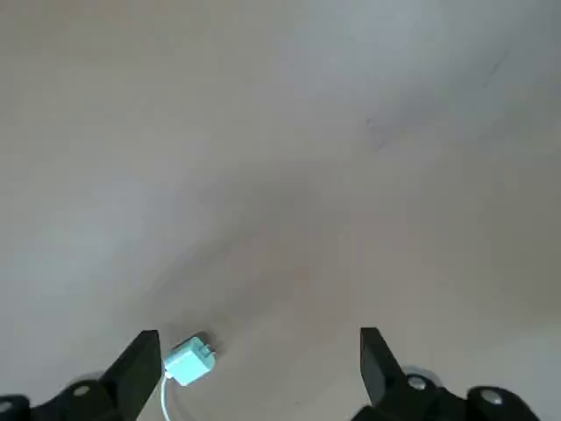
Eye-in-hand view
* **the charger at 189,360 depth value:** 15.6 inches
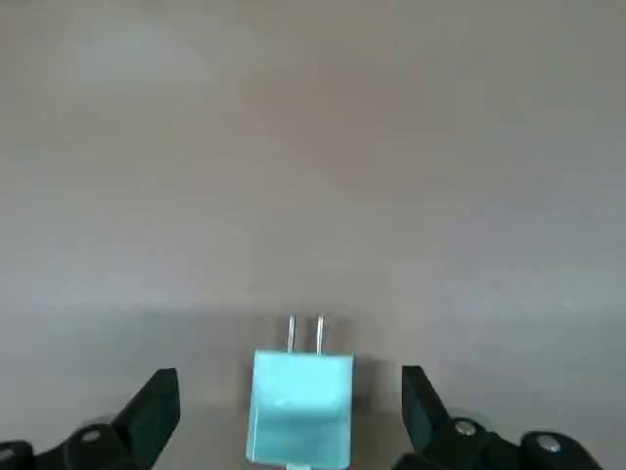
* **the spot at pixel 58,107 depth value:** 9.1 inches
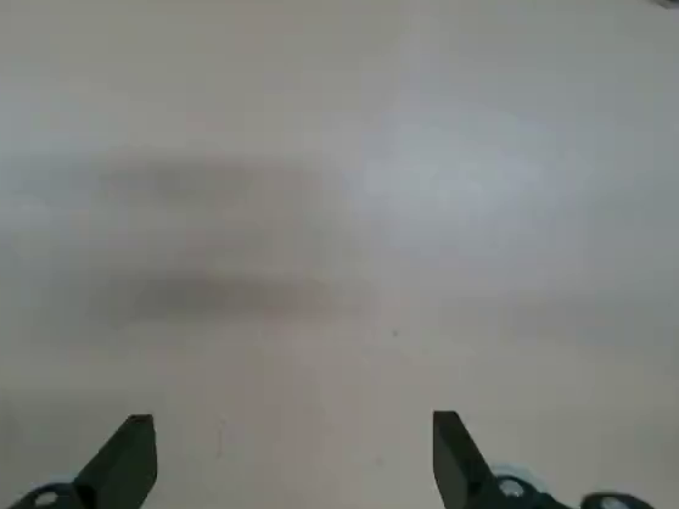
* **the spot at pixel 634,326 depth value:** 15.1 inches
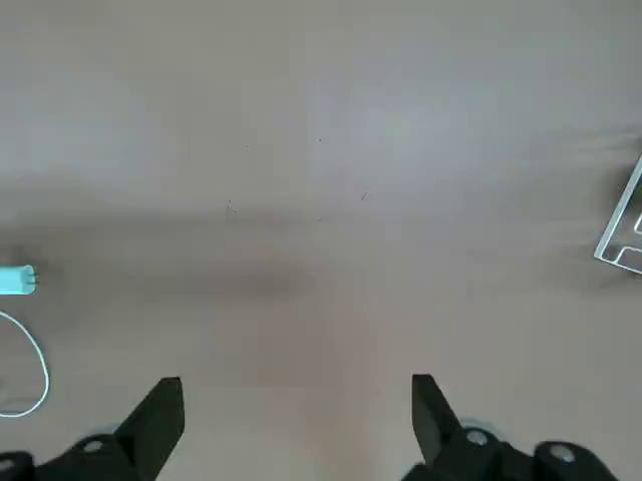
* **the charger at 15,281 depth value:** 22.2 inches
